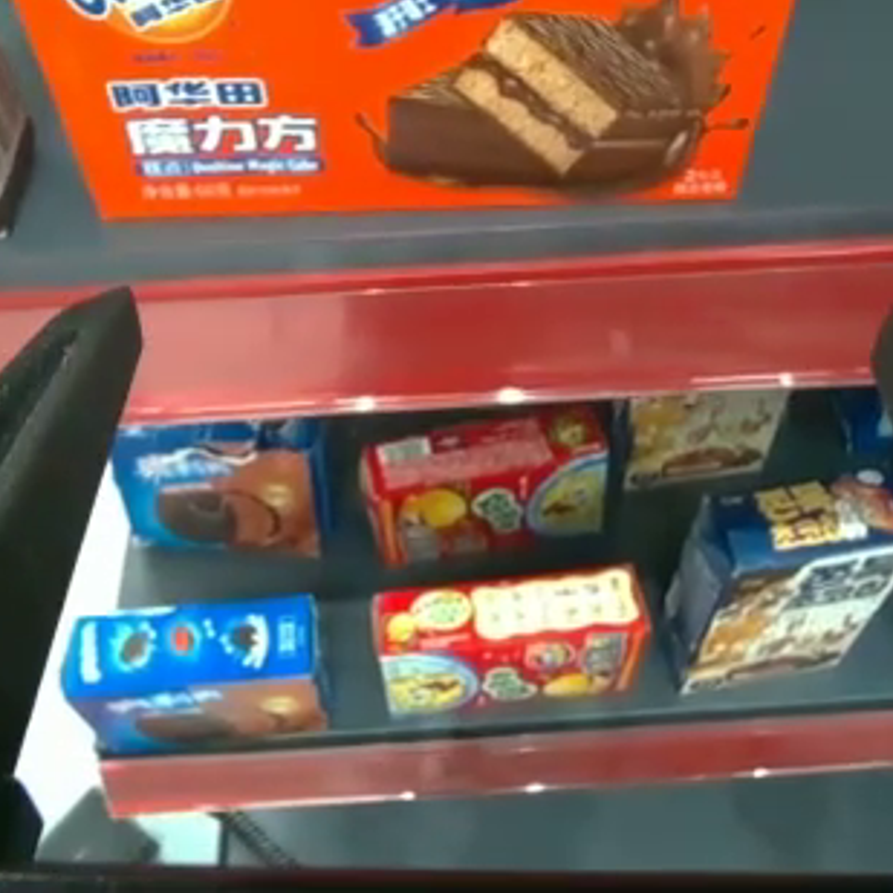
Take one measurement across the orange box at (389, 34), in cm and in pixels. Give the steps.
Real span ~ 17.1 cm
Edge pixels: (30, 34), (784, 34)
Apparent span = 784 - 30 = 754 px
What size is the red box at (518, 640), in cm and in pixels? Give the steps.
Real span ~ 15.2 cm
Edge pixels: (380, 655), (650, 626)
Apparent span = sqrt((650 - 380)**2 + (655 - 626)**2) = 272 px
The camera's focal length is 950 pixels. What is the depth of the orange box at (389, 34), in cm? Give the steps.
Depth = focal length * real span / apparent span = 950 * 17.1 / 754 = 21.5 cm
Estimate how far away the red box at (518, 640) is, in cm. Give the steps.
Depth = focal length * real span / apparent span = 950 * 15.2 / 272 = 53.1 cm
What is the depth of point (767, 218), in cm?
25.0
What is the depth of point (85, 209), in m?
0.259
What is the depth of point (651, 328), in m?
0.252
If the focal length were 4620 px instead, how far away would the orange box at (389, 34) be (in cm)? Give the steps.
Depth = focal length * real span / apparent span = 4620 * 17.1 / 754 = 104.8 cm
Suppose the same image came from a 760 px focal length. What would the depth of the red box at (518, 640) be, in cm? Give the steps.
Depth = focal length * real span / apparent span = 760 * 15.2 / 272 = 42.5 cm
